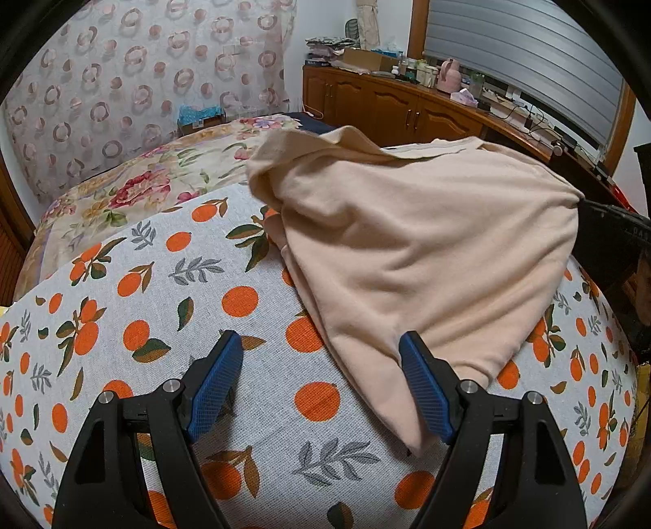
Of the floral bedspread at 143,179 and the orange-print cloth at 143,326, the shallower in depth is the orange-print cloth.
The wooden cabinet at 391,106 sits 1.136 m from the camera.
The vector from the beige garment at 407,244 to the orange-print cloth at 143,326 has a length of 0.153 m.
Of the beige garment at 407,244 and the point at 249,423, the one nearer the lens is the point at 249,423.
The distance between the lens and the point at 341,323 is 0.112 m.
